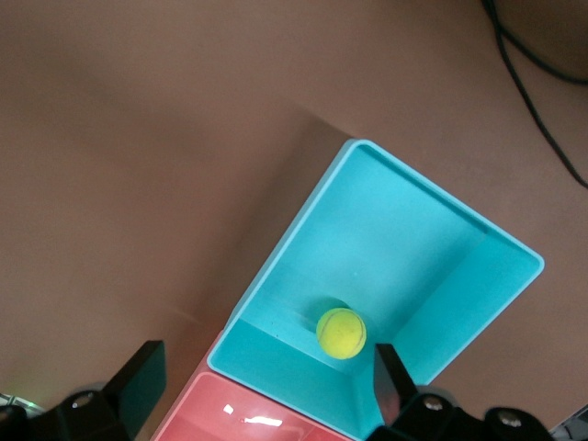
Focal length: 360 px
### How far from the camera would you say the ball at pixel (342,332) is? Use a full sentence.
Relative to the camera, the ball at pixel (342,332) sits at a depth of 451 millimeters.

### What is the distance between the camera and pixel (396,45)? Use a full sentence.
The distance from the camera to pixel (396,45) is 376 millimeters.

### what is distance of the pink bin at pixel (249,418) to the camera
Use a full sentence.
From the viewpoint of this photo, the pink bin at pixel (249,418) is 585 millimeters away.

